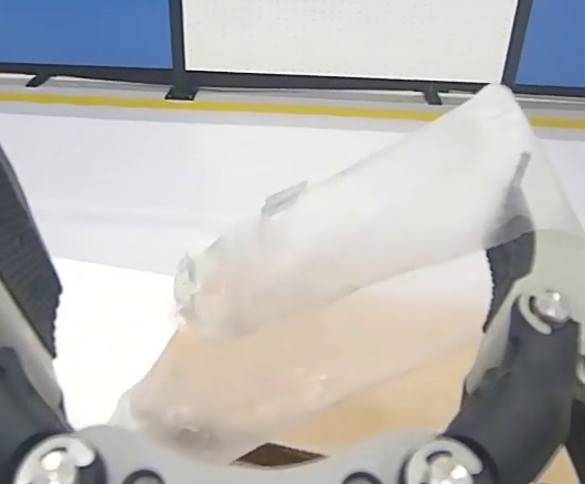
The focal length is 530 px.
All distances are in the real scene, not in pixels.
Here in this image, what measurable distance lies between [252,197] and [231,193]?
0.237 ft

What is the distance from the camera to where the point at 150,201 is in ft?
5.659

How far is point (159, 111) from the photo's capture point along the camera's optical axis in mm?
2264

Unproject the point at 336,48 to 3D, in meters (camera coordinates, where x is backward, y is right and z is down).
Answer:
(-2.275, 0.205, -0.860)

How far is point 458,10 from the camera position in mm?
2167

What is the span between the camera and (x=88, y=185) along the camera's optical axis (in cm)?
177.5

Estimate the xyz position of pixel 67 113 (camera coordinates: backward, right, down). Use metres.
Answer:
(-2.201, -0.989, -0.552)

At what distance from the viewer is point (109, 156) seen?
76.21 inches

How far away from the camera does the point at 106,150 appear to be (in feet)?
6.431

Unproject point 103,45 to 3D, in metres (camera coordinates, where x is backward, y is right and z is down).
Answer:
(-2.277, -0.878, -0.897)

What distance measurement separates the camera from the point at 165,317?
1.664 feet

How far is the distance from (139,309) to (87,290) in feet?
0.204

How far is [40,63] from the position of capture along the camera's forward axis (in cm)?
232.9

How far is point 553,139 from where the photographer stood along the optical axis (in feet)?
7.256
